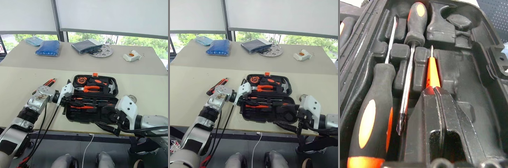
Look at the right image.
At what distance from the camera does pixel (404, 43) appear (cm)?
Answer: The camera is 15.1 centimeters from pixel (404, 43).
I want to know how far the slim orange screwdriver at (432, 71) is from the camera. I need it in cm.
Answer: It's roughly 12.4 centimeters from the lens.
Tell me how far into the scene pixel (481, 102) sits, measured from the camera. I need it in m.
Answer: Maybe 0.133 meters.
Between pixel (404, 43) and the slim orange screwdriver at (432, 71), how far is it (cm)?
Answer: I'd say 5.2 centimeters.
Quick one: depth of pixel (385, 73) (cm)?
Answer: The depth is 11.5 centimeters.
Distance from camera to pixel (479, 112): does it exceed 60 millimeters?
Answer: Yes.
